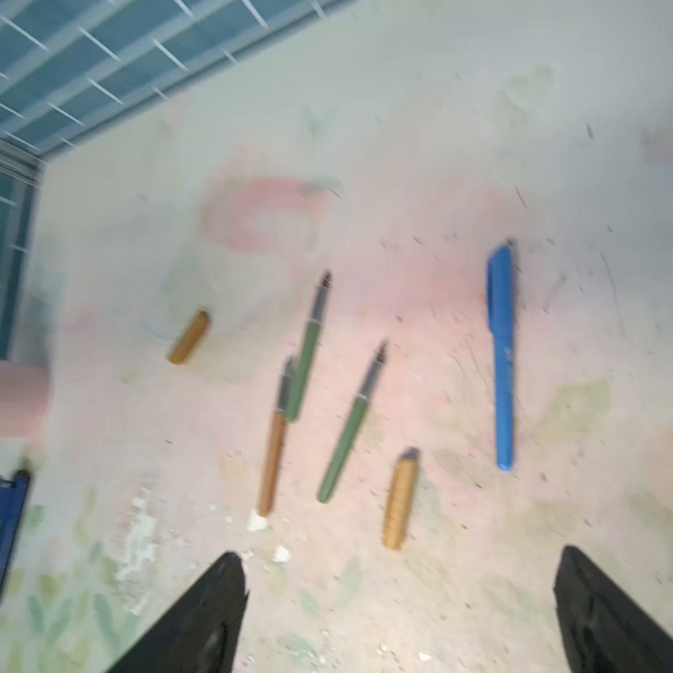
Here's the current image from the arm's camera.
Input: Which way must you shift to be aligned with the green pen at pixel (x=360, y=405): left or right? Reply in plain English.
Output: Measured against the claw, the green pen at pixel (x=360, y=405) lies left.
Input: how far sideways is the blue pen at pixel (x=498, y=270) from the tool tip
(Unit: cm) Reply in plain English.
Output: The horizontal offset in the image from the tool tip to the blue pen at pixel (x=498, y=270) is 7.3 centimeters right.
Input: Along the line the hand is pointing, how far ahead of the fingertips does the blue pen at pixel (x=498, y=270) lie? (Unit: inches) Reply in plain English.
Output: The fingertips would come level with the blue pen at pixel (x=498, y=270) after a forward move of 7.6 inches.
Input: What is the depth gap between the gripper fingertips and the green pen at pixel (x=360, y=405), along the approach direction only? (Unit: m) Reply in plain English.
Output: The forward distance from the fingertips along the gripper's pointing direction to the green pen at pixel (x=360, y=405) is 0.181 meters.
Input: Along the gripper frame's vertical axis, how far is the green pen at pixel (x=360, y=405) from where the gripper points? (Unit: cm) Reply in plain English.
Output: For the arm to point straight at the green pen at pixel (x=360, y=405), its up/down shift in the gripper's frame is 7.9 centimeters down.
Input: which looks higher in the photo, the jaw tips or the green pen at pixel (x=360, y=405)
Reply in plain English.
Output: The green pen at pixel (x=360, y=405) is higher in the photo.
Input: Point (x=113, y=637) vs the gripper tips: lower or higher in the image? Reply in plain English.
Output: Point (x=113, y=637) is lower in the image.
